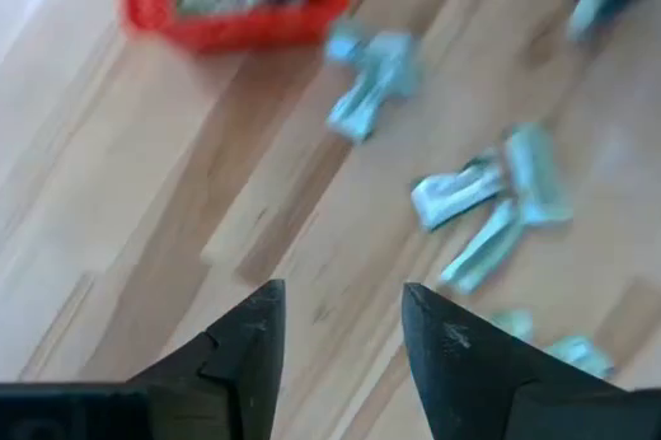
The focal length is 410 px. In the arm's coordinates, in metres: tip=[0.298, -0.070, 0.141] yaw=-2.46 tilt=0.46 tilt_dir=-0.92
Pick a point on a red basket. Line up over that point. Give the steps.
Red basket: at (276, 26)
Where the gripper would land: (327, 290)
Error right in the image ≈ -0.028 m
Error up in the image ≈ 0.146 m
Image right, in the arm's axes = (cos(yaw), sin(yaw)) = (cos(-2.46), sin(-2.46)) = (-0.777, -0.630)
Image up, in the arm's axes = (-sin(yaw), cos(yaw)) = (0.630, -0.777)
Move = error right × image right + error up × image up = -0.028 × (-0.777, -0.630) + 0.146 × (0.630, -0.777) = (0.114, -0.096) m
Target = tip + move = (0.298, -0.070) + (0.114, -0.096) = (0.412, -0.166) m
Length of the move = √(0.114² + (-0.096)²) = 0.149 m
Lined up before moving (within 0.02 m)? 0.149 ≥ 0.02, so no
